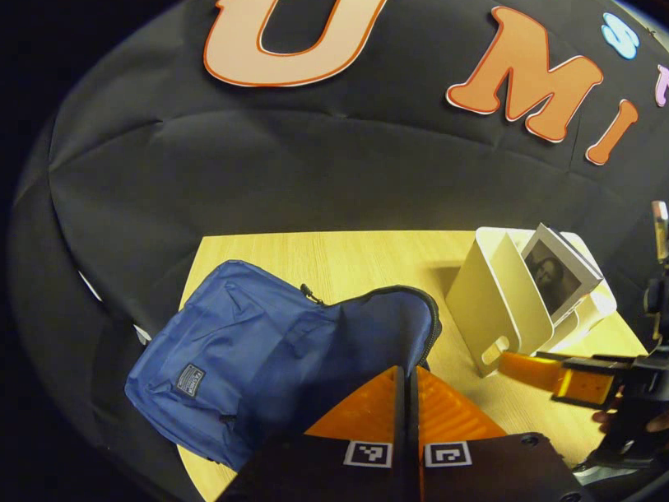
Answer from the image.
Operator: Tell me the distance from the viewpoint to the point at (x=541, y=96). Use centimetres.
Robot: 33.1
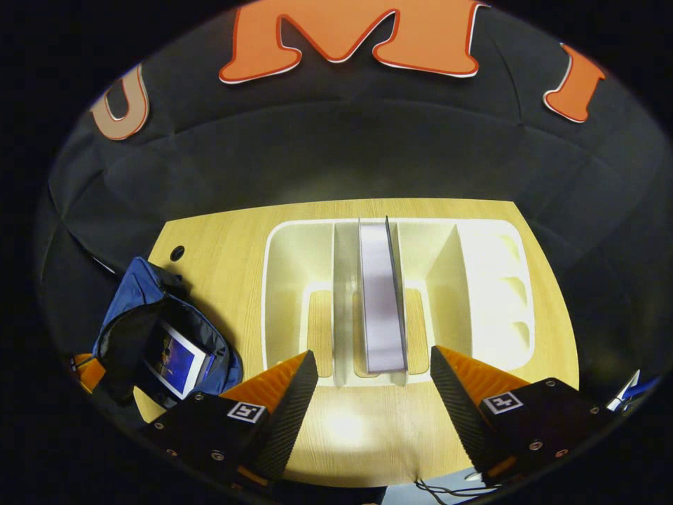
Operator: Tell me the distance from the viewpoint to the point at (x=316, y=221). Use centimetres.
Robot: 29.0
